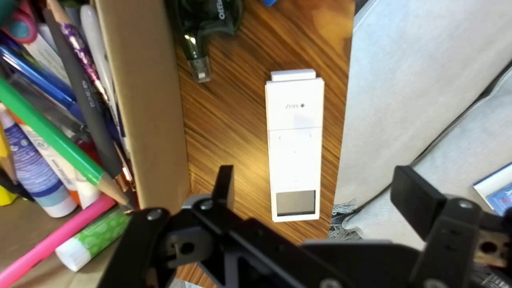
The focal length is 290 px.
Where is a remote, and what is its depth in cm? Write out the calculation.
Position in the image: (295, 160)
Opposite edges: (267, 146), (322, 144)
Size in pixels = sqrt((322 - 267)**2 + (146 - 144)**2) = 55 px
Actual size ~ 4.3 cm
Distance from the camera = focal length * actual size / size in pixels = 290 * 4.3 / 55 = 22.7 cm
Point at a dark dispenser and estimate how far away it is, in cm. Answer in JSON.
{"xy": [212, 19], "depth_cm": 19.2}
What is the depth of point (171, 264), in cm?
11.3
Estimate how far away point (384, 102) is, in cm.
54.0
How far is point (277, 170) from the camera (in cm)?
24.1
